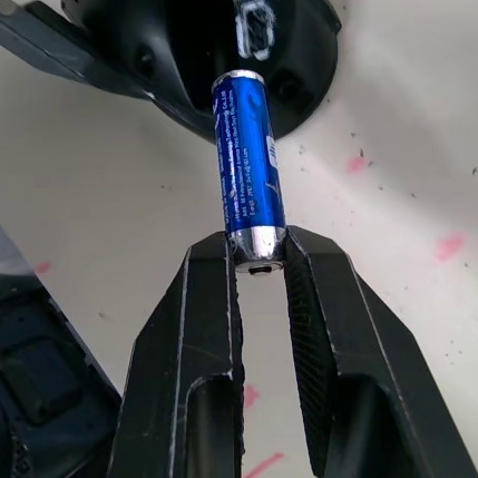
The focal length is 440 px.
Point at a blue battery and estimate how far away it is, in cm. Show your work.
Location: (249, 164)
Endpoints: (237, 70), (260, 270)
Size in the image = √((260 − 237)² + (270 − 70)²) = 201 px
Real size ≈ 4.7 cm
Depth = focal length × real size ÷ size in the image = 440 × 4.7 ÷ 201 = 10.3 cm
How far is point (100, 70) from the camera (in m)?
0.14
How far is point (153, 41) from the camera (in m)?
0.12
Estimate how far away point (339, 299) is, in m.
0.07
